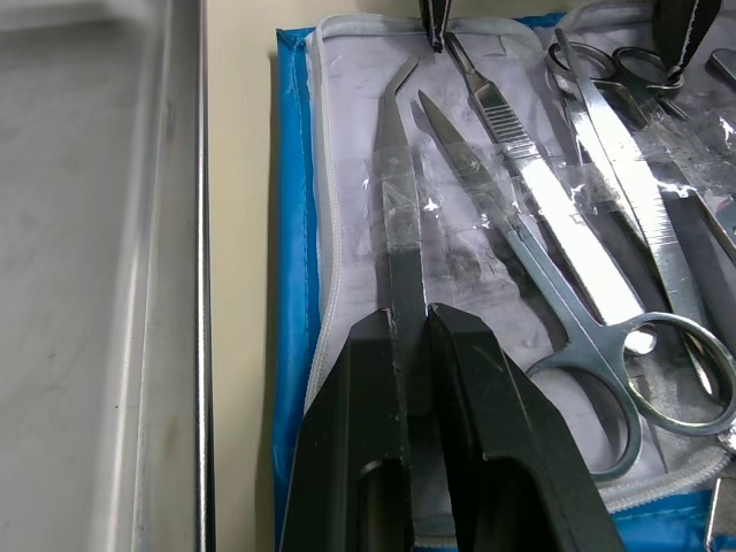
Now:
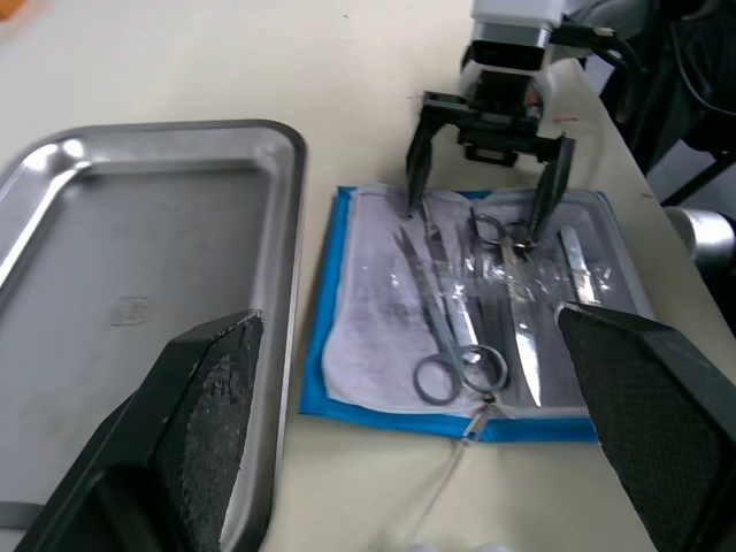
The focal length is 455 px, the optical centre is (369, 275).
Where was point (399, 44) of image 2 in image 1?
out of view
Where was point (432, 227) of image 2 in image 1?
[479, 81]
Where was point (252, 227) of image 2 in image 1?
[121, 132]
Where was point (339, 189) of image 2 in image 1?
[280, 35]
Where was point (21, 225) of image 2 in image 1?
out of view
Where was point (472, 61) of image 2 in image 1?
out of view
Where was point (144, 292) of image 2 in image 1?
out of view
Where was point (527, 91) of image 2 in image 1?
out of view
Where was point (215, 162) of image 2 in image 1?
[43, 29]
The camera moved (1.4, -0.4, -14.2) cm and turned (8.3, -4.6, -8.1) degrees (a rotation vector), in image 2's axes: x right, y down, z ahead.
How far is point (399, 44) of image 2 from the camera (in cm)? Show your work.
Same point in image 1: out of view, so can't triangulate
Estimated depth ≈ 45.5 cm
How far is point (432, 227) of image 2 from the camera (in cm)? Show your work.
Same point in image 1: (479, 81)
Lens distortion: small
With the camera's turn undone = (479, 81) rotated by (-8.3, 4.6, 8.1) degrees = (534, 170)
Parallax in x = 534 − 432 = 102 px
Pixels from centre = 534 − 369 = 165 px
Depth = (focal length × move right − pixels from centre × move ahead) ÷ parallax = (455 × 1.4 − 165 × (-14.2)) ÷ 102 = (637 − (-2343)) ÷ 102 = 2980 ÷ 102 = 29.2 cm
